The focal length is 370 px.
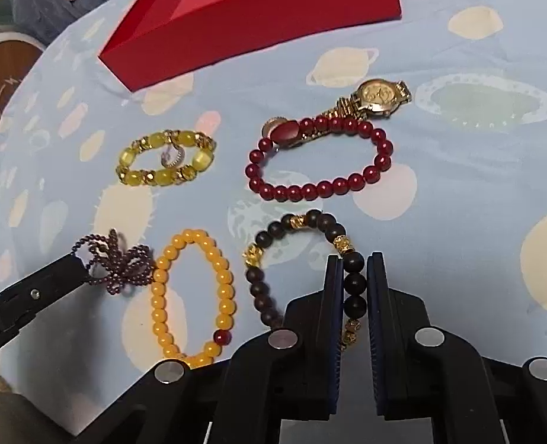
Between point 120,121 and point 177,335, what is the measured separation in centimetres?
19.8

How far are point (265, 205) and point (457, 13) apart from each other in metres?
0.167

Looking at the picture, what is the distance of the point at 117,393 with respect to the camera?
0.179m

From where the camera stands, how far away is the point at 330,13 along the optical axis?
0.206 m

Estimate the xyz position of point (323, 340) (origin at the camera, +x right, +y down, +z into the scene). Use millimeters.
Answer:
(10, 27, 81)

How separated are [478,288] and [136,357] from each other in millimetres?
171

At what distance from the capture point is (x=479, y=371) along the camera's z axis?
6.0 cm

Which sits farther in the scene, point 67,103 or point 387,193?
point 67,103

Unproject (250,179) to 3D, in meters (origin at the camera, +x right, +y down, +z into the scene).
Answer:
(-0.012, -0.021, 0.187)

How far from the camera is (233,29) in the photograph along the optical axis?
0.229 m

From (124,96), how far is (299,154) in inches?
8.25

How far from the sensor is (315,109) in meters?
0.196

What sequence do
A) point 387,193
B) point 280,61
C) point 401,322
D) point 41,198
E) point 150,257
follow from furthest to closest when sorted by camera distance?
point 41,198
point 280,61
point 150,257
point 387,193
point 401,322

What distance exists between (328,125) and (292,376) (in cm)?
13.7

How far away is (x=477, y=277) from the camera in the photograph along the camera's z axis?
12.4 centimetres

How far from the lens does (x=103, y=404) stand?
0.179 meters

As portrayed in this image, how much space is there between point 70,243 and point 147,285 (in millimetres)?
103

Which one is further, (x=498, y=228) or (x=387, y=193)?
(x=387, y=193)

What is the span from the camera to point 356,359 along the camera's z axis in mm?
134

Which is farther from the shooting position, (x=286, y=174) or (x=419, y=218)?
(x=286, y=174)

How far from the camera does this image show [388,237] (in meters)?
0.148

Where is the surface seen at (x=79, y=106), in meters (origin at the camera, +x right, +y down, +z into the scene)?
(-0.221, -0.115, 0.352)

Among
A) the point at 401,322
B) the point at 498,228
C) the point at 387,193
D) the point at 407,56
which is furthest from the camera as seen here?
the point at 407,56
